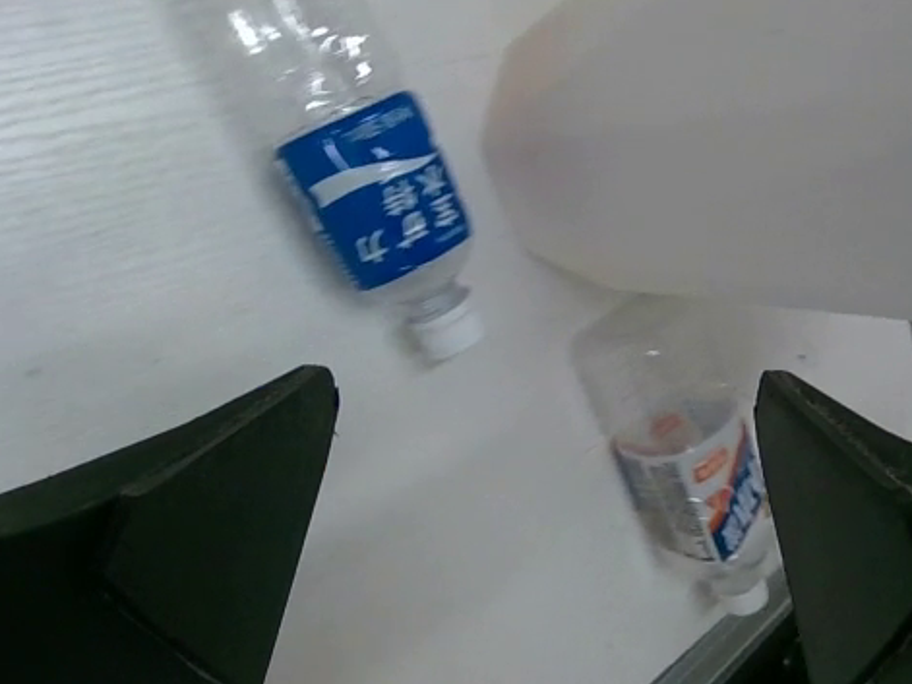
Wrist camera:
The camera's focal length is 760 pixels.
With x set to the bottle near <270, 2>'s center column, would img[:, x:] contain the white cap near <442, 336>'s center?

yes

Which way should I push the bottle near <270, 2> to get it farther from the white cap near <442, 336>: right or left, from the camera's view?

left

